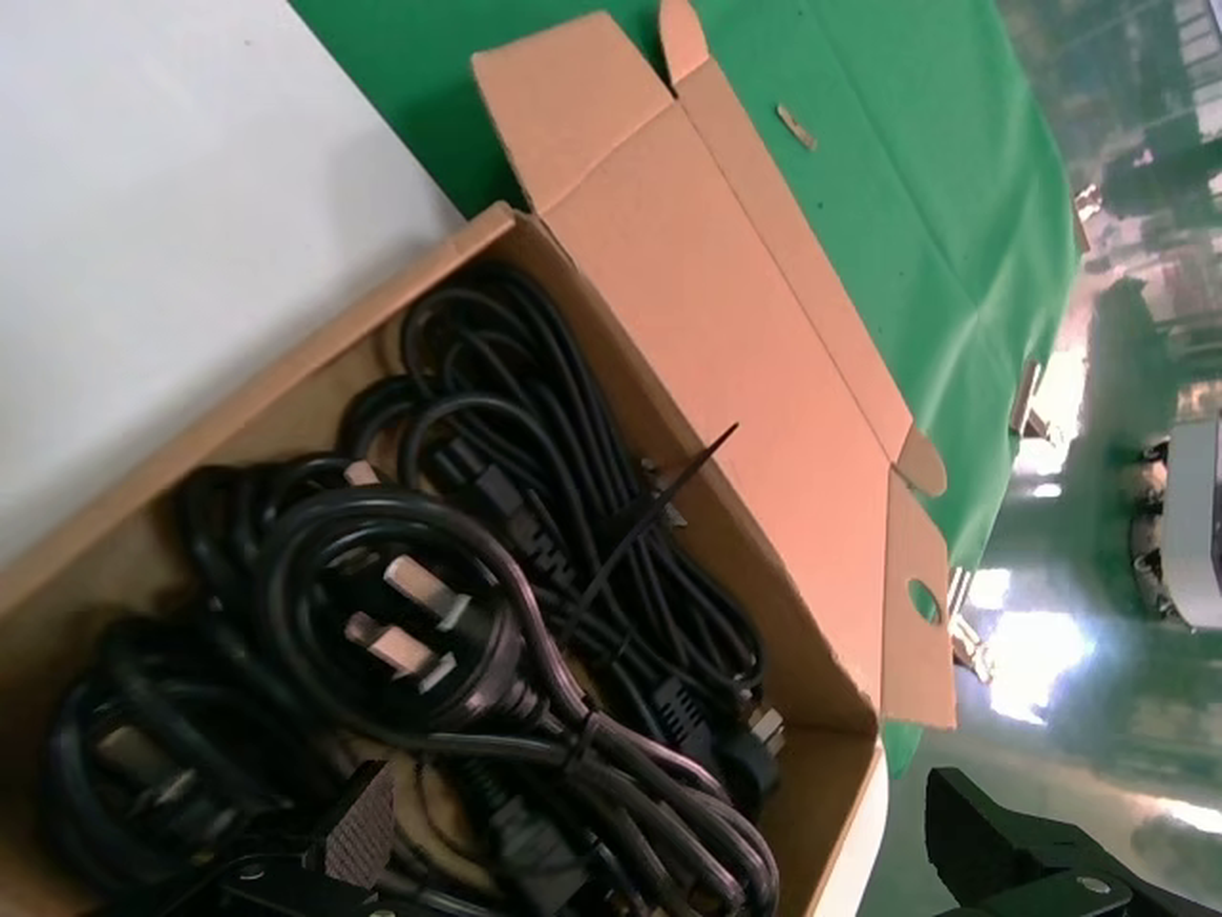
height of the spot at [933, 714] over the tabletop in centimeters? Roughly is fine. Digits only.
5
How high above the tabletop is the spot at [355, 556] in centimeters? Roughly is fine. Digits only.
5
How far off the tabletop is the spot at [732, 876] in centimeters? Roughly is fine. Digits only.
6
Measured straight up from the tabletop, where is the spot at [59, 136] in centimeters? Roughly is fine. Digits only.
0
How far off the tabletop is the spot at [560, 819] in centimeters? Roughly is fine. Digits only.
3
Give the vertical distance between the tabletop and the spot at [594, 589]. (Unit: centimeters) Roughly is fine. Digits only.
3
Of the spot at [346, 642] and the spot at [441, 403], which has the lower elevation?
spot at [441, 403]
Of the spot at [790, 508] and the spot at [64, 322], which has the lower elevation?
spot at [64, 322]
